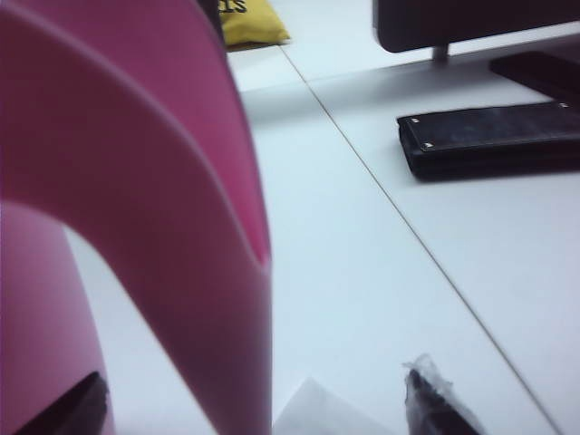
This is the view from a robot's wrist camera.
Taking 20 centimetres as the threshold, is the spot at column 302, row 338 beyond it from the camera?
yes

Give the depth of the spot at column 432, row 366 relative to the camera. In cm, please. Digits only.
22.5

Let me know the depth of the spot at column 328, row 41. In cm, please. Digits only.
70.7

As seen in the photo, which lies farther from the camera: the spot at column 350, row 406 or the spot at column 481, row 142?
spot at column 481, row 142

Out of the spot at column 517, row 158 and the spot at column 300, row 28, which is closer in?
spot at column 517, row 158

Estimate the real-world distance between the spot at column 350, row 406 and the spot at column 302, row 338. In cm, please. Digits only.
4.9

